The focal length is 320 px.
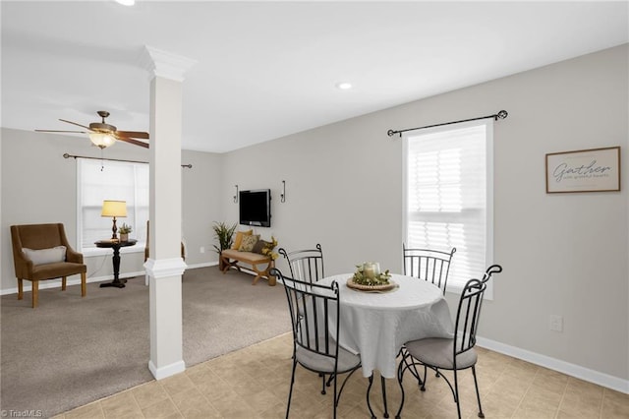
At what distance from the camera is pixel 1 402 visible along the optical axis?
2.18m

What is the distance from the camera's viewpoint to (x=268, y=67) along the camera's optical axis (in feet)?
8.98

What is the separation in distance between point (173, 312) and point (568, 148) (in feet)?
11.3

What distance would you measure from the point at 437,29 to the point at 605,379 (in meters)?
2.84

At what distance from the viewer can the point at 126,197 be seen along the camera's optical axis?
591 centimetres

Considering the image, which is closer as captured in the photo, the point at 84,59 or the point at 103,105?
the point at 84,59

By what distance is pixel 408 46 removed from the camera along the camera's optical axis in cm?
237

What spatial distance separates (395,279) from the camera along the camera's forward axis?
101 inches

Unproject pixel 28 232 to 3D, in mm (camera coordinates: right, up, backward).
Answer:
(-4300, -347, -4742)

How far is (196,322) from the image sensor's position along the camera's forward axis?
3.68 metres

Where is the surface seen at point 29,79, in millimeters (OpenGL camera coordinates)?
(-2680, 1227, -2977)

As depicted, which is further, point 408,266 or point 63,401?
point 408,266

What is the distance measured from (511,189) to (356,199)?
1.80 m

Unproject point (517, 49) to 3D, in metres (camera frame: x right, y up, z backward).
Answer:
(1.54, 1.21, -2.40)

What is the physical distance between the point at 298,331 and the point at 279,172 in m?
3.72

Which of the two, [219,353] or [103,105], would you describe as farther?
[103,105]

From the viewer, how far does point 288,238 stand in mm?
5402

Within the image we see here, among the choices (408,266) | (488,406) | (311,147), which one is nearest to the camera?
(488,406)

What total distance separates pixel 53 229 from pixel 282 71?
184 inches

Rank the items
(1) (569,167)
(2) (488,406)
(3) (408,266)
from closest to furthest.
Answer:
(2) (488,406) < (1) (569,167) < (3) (408,266)

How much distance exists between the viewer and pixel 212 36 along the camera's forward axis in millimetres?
2242

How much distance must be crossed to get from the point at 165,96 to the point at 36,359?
257 cm

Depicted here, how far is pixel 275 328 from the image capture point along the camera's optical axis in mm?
3553
